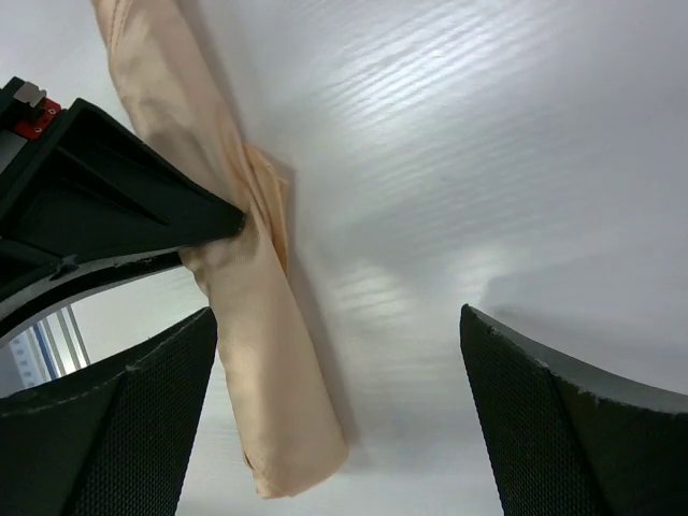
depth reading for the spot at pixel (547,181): 140 mm
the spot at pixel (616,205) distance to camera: 132 mm
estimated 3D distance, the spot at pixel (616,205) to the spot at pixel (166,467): 151 mm
